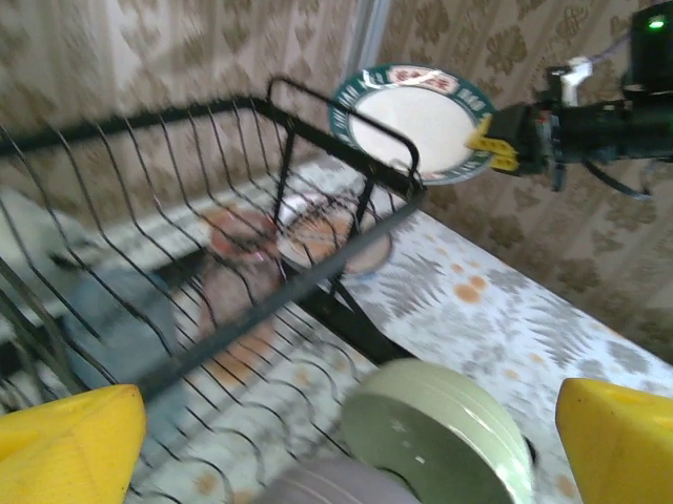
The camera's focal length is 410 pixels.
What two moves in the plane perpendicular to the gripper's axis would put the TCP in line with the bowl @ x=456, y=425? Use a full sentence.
To center the bowl @ x=456, y=425 on the tool axis, the gripper moves 7.3 cm to the right and 14.3 cm down.
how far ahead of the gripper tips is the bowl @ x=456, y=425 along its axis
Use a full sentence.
The bowl @ x=456, y=425 lies ahead of the gripper tips, along the gripper axis, by 11.8 cm.
